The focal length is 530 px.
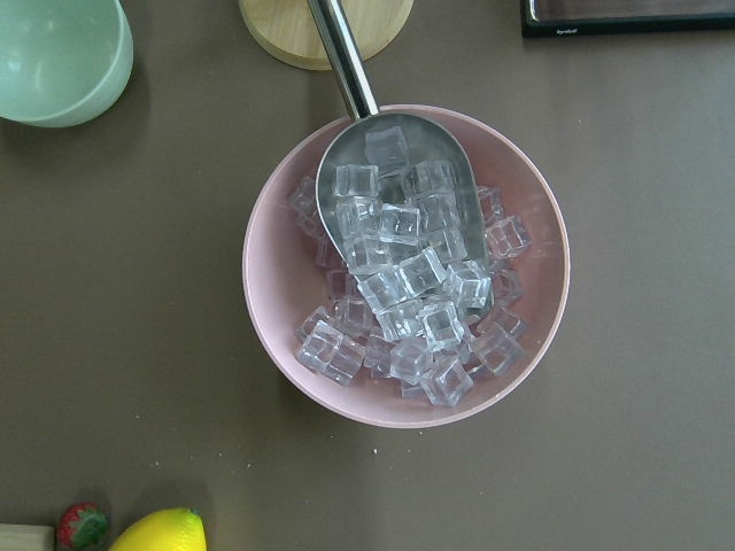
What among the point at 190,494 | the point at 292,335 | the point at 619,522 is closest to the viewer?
the point at 292,335

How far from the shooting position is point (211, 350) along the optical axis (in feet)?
1.38

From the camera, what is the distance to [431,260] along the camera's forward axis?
0.32 meters

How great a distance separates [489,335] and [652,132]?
226mm

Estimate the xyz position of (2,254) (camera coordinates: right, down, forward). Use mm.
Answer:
(-307, -16, 444)

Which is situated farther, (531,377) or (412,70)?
(412,70)

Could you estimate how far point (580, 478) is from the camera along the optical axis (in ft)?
1.27

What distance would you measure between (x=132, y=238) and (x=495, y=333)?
30.1cm

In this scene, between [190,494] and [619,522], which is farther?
[190,494]

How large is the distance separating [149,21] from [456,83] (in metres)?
0.27

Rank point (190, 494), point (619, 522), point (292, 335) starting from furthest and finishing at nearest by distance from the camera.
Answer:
point (190, 494)
point (619, 522)
point (292, 335)

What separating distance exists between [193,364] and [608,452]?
1.055 ft

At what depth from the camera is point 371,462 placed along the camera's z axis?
401 mm

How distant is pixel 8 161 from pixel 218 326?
0.24 m

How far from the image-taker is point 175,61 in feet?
1.50

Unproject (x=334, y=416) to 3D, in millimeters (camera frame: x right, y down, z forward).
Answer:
(-26, 109, 407)

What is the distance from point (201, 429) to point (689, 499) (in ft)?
1.20

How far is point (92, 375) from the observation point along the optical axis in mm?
425

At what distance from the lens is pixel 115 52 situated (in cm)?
43.8

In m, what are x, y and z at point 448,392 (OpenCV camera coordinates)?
(0.049, 0.073, 0.329)

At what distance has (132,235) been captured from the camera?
0.44m

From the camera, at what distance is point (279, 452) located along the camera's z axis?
16.02 inches
